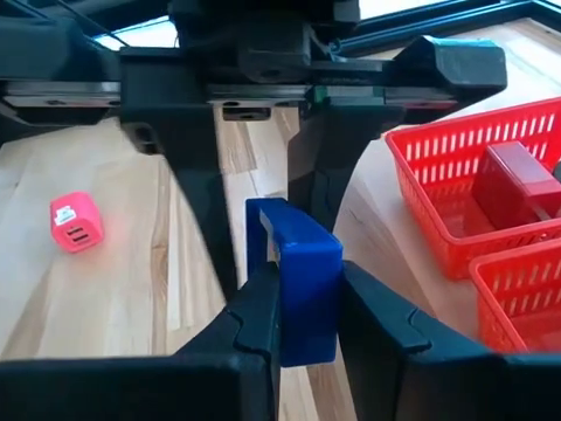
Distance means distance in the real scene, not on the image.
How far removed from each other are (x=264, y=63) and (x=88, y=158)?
1.240 ft

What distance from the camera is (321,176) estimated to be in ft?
0.46

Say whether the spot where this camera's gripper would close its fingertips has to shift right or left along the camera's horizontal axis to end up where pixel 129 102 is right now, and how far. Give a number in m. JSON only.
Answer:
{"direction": "left", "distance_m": 0.056}

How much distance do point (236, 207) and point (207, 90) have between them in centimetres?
20.7

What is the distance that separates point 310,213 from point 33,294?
27.4 centimetres

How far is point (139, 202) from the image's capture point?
0.36 metres

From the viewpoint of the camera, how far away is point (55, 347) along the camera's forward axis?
10.40 inches

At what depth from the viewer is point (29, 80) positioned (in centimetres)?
10.4

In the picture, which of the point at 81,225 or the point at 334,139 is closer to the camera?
the point at 334,139

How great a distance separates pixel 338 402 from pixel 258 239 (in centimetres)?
12.8

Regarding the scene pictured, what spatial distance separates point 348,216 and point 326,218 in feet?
0.57

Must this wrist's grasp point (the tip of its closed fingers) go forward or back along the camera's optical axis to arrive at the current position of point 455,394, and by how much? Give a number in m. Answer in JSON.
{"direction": "back", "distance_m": 0.063}

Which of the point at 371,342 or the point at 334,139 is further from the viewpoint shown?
the point at 334,139

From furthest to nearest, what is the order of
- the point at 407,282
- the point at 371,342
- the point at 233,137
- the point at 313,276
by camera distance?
the point at 233,137 → the point at 407,282 → the point at 313,276 → the point at 371,342

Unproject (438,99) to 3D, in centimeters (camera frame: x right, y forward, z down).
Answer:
(6.2, 14.7, -4.3)

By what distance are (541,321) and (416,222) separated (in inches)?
4.02

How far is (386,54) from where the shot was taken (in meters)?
0.50

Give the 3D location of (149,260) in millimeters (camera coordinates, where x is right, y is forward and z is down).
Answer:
(-108, 310, 41)

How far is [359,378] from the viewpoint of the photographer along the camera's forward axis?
8.1 centimetres

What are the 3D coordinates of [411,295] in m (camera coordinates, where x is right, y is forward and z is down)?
(0.088, 0.253, 0.056)

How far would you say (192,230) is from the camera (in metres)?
0.33

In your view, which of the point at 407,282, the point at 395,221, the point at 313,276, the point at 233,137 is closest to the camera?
the point at 313,276

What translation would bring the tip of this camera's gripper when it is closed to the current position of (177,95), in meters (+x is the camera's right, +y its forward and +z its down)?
(-0.042, 0.009, -0.054)

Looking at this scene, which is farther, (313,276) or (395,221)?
(395,221)

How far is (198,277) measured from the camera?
11.42 inches

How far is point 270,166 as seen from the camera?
371 millimetres

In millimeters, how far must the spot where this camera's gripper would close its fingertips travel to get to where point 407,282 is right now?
173
